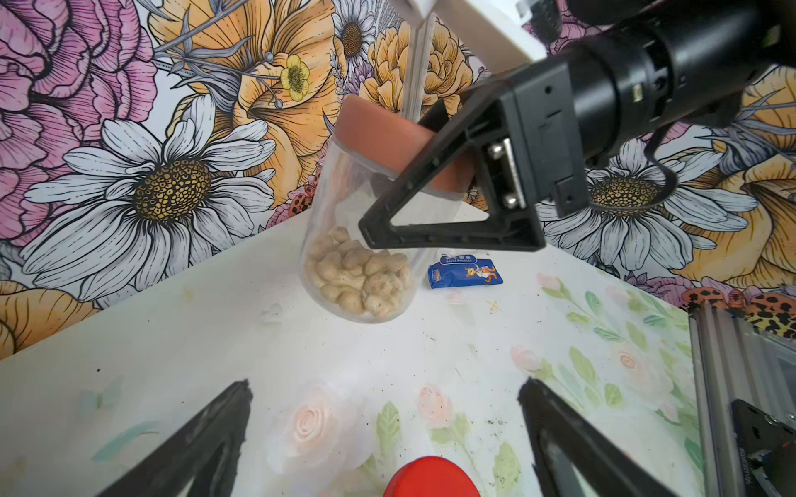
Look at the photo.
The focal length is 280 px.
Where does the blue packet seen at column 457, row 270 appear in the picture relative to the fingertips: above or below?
Above.
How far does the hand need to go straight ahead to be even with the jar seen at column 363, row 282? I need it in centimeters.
Approximately 7.5cm.
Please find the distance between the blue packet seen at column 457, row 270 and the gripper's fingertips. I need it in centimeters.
Approximately 41.3cm.
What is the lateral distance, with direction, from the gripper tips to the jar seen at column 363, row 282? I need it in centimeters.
1.6cm left.
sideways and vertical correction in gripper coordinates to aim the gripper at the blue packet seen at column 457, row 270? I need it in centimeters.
11.9cm right; 17.7cm down.
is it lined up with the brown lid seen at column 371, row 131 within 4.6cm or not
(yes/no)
No.
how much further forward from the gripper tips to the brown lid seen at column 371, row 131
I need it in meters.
Approximately 0.078m.
